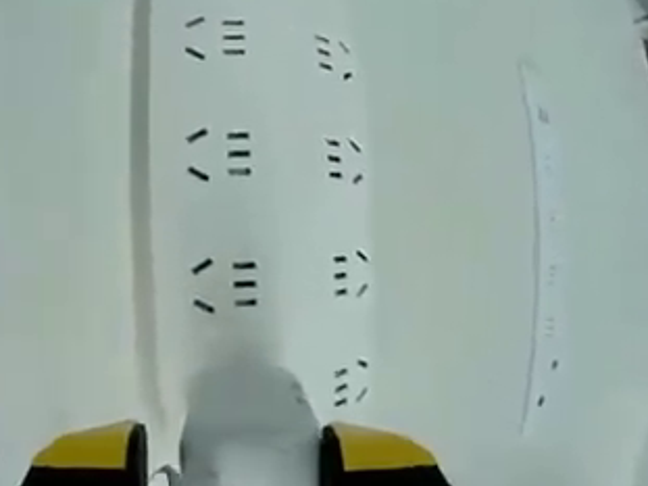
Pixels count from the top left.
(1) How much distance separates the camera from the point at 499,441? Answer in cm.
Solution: About 28.7 centimeters.
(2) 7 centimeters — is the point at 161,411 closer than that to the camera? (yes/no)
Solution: no
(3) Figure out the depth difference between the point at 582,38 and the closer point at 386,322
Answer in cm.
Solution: Roughly 18.9 centimeters farther from the camera.
